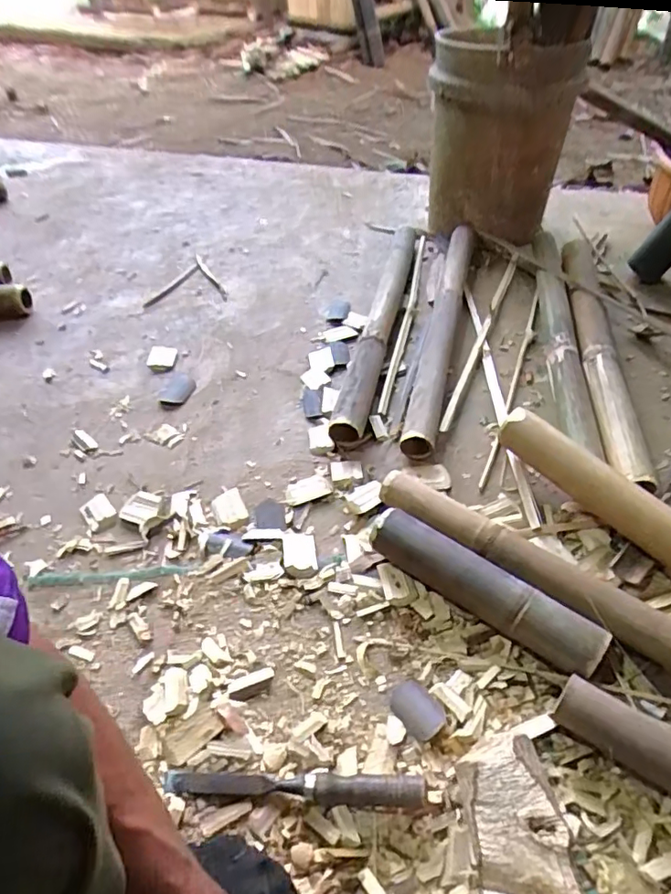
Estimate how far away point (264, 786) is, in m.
0.490
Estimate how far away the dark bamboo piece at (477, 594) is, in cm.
60.6
